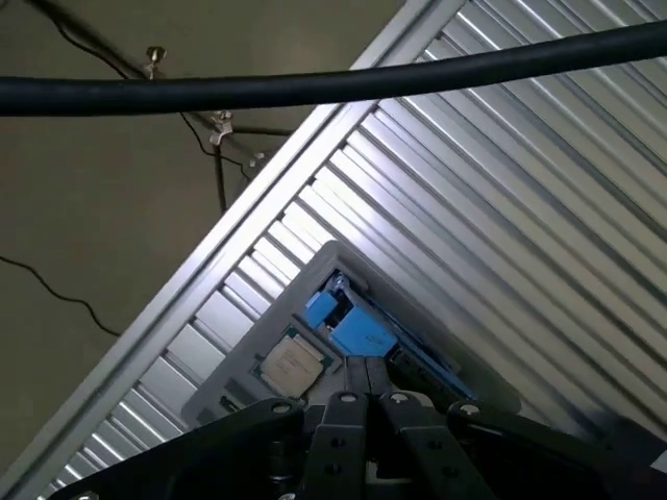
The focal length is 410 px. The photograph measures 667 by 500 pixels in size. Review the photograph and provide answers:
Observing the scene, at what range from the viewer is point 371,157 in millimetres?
348

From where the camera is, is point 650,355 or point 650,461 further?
point 650,355

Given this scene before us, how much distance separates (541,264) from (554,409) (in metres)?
0.13

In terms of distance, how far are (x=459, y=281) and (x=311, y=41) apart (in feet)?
3.63

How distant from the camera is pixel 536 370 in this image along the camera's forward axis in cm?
35.0

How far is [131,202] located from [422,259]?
1138 millimetres

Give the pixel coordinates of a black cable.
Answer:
[313,82]

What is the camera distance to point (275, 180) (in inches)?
13.90

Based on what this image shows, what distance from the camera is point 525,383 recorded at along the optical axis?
350mm

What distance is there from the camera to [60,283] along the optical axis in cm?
125.9

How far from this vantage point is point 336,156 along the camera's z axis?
0.35m

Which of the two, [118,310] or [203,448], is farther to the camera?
[118,310]

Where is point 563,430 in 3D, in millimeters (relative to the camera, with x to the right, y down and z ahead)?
(198, 152, 350)

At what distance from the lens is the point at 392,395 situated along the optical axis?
0.11 meters

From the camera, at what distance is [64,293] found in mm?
1259

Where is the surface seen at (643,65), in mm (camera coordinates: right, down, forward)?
(255, -156, 334)

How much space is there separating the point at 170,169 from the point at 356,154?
1.03 metres

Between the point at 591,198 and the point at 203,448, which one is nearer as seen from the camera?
the point at 203,448
